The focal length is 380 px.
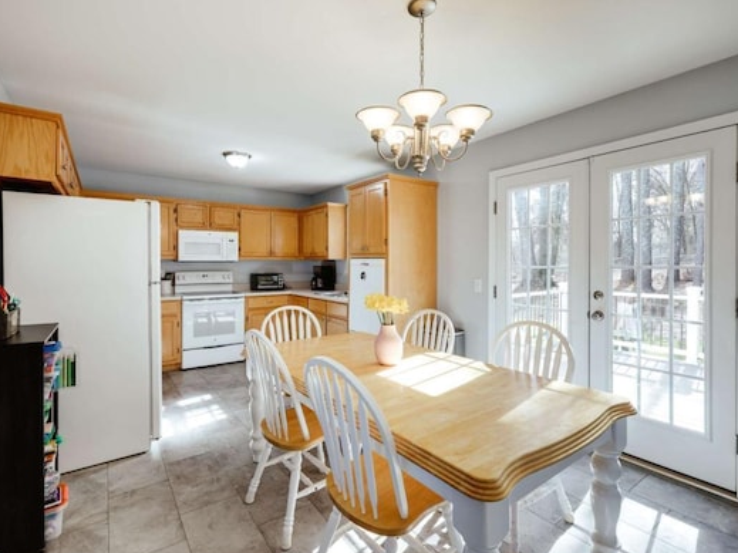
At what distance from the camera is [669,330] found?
2.36 metres

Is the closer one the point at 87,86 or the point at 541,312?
the point at 87,86

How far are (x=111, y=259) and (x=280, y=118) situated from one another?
1571 millimetres

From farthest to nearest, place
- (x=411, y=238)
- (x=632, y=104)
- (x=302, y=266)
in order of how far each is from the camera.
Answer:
(x=302, y=266)
(x=411, y=238)
(x=632, y=104)

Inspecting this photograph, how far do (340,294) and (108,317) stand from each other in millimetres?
2827

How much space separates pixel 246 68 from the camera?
2.20m

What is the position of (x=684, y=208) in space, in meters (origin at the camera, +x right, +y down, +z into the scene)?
(1.89, -0.41, 2.28)

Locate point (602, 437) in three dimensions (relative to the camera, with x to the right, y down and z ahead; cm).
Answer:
(84, 58, 137)

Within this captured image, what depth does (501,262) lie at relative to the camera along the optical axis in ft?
10.6

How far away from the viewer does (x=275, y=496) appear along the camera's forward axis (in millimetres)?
2102

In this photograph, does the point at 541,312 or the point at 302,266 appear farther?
the point at 302,266

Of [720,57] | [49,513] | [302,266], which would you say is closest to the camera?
[49,513]

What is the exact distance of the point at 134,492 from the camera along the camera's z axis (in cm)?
214

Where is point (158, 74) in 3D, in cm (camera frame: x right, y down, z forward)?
(-126, -121, 227)

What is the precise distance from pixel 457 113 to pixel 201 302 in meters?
3.90

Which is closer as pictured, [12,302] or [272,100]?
[12,302]

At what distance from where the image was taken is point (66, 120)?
9.52 feet

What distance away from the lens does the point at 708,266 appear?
2.18 m

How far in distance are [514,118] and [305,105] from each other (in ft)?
5.18

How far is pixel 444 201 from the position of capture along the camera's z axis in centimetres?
377

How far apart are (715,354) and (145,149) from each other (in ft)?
15.6

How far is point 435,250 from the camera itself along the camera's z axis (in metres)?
3.85

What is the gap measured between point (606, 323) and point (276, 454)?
2.45 m
